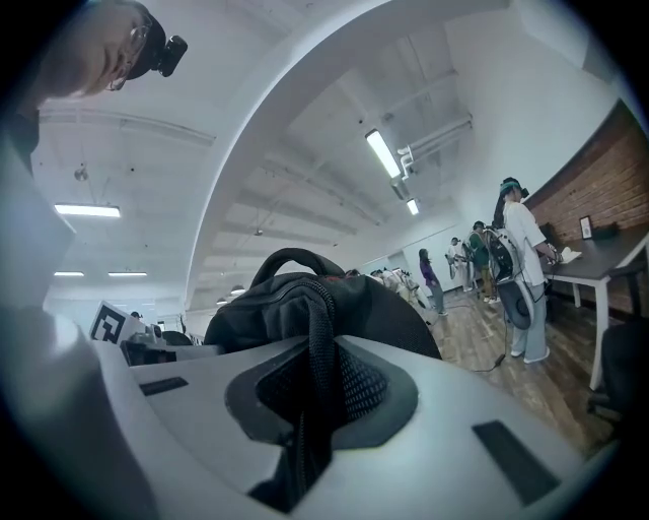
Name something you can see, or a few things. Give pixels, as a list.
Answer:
- backpack (304,306)

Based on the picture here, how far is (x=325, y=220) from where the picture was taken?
5165mm

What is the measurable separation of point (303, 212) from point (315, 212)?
0.44m

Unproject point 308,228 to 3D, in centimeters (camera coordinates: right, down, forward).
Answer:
(-60.3, -113.4, 551.3)

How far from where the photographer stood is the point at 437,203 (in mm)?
4713

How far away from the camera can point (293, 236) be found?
18.435 ft

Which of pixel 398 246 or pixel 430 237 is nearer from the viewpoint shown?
pixel 430 237

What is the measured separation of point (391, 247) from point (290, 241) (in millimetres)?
4145

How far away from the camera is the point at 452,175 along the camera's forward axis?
3114 millimetres

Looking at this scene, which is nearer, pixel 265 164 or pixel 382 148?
pixel 382 148

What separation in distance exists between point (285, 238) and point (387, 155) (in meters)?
4.22

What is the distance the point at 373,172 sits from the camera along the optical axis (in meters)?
3.18

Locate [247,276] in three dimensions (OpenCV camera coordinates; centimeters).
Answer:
(-379.2, 86.7, 704.1)

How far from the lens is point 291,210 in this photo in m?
4.08

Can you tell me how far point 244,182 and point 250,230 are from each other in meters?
3.74

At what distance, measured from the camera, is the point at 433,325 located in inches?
102.90

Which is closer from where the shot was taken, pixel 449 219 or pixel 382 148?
pixel 382 148

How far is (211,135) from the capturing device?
143.0cm
